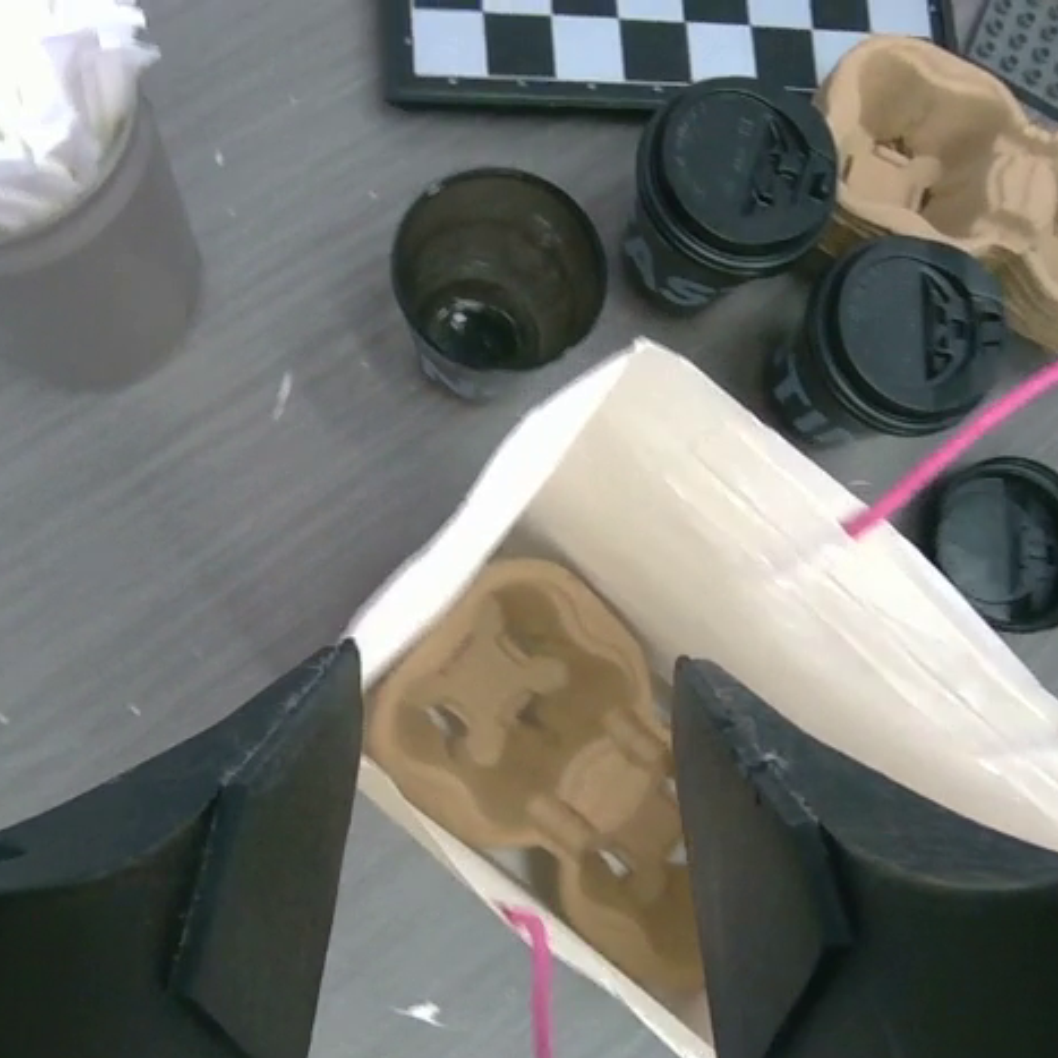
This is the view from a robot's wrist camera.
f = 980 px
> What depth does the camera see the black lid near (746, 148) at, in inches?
approximately 16.4 in
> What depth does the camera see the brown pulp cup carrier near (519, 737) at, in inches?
approximately 16.3 in
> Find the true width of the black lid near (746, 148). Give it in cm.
approximately 7.5 cm
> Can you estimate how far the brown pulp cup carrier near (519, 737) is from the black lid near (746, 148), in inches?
approximately 10.6 in
